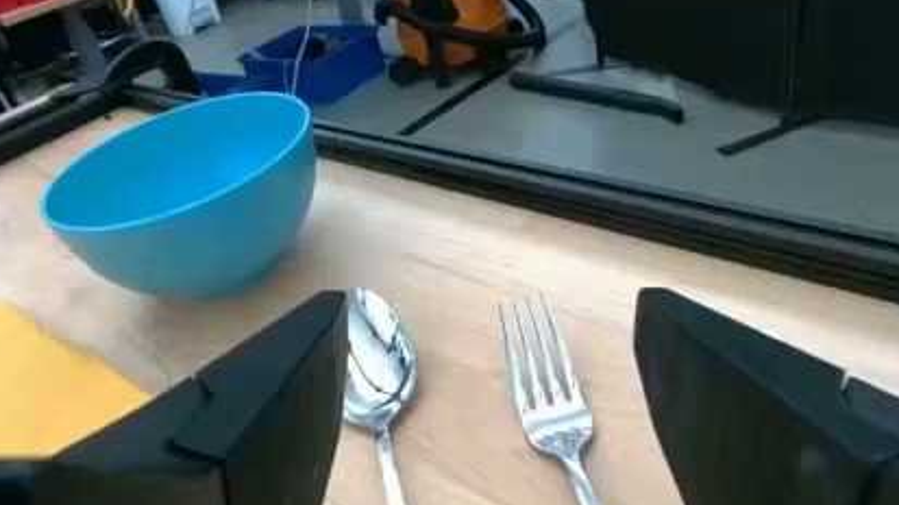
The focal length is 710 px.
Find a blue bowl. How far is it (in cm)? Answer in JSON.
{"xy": [129, 192], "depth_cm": 42.2}
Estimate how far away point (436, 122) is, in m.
2.52
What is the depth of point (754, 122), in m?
2.02
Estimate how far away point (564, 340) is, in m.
0.30
